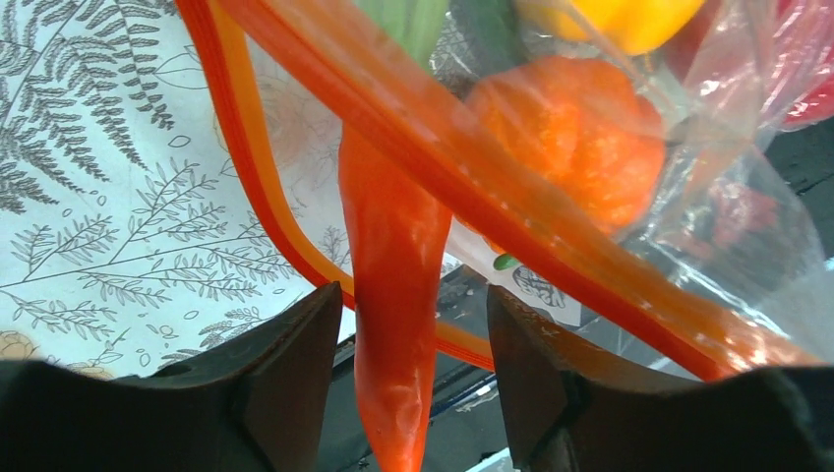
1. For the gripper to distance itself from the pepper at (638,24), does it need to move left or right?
left
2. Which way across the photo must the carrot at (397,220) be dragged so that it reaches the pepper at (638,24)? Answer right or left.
right
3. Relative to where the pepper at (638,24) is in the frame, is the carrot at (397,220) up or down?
down
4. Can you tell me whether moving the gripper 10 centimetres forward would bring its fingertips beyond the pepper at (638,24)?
yep
